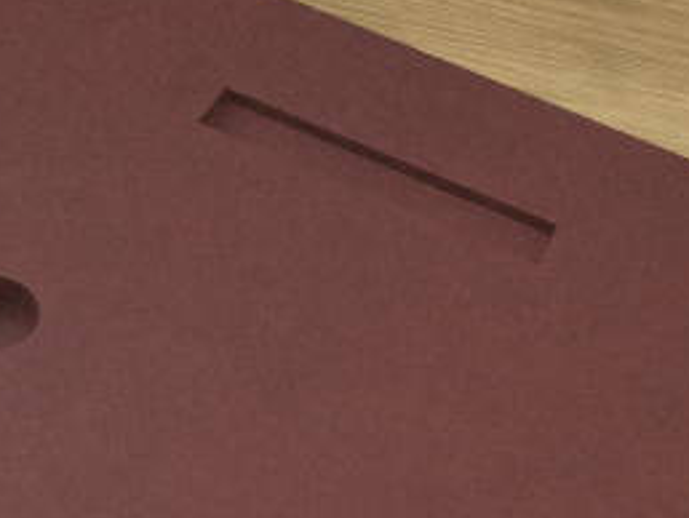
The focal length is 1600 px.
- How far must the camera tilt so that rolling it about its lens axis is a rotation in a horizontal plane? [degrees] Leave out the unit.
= 45
